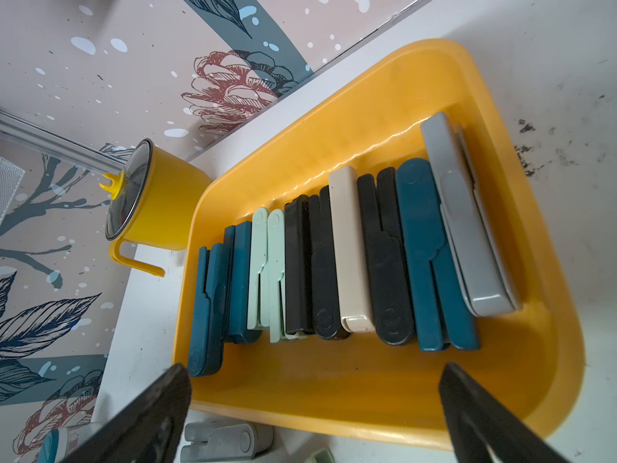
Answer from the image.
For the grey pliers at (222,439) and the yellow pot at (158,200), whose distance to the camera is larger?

The yellow pot is more distant.

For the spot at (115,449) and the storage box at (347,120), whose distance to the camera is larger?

The storage box at (347,120) is more distant.

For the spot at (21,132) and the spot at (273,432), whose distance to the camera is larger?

The spot at (21,132) is more distant.

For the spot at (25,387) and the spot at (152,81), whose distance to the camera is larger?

The spot at (25,387) is more distant.

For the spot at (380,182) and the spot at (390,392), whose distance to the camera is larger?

The spot at (380,182) is more distant.

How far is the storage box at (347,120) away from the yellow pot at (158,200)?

I get 12.7 inches.

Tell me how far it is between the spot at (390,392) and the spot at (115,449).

They're about 7.3 inches apart.

